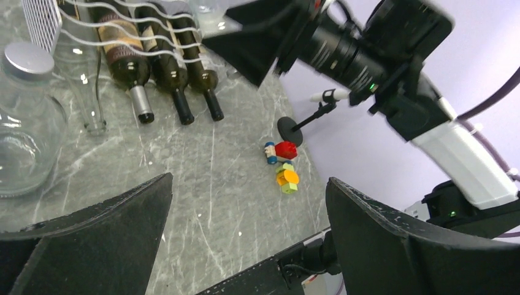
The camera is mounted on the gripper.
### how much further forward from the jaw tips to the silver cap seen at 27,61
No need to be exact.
11 cm

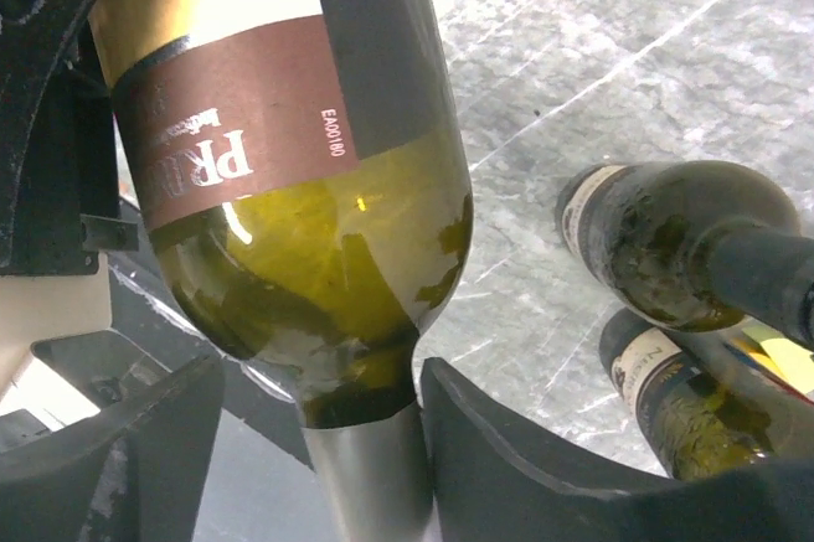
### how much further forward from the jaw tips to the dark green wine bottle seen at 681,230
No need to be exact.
7 cm

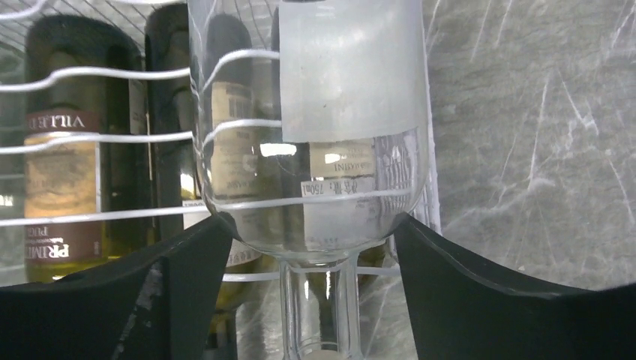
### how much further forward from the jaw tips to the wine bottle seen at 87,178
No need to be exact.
6 cm

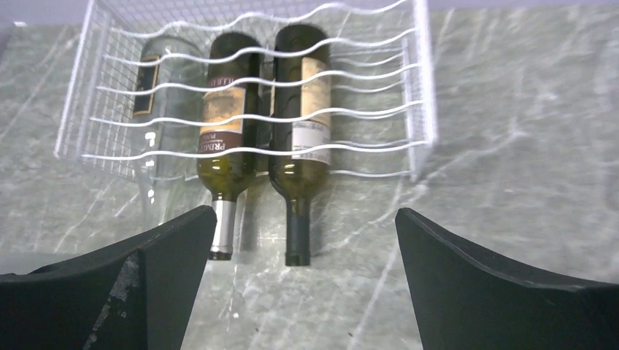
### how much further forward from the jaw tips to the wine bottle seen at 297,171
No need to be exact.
15 cm

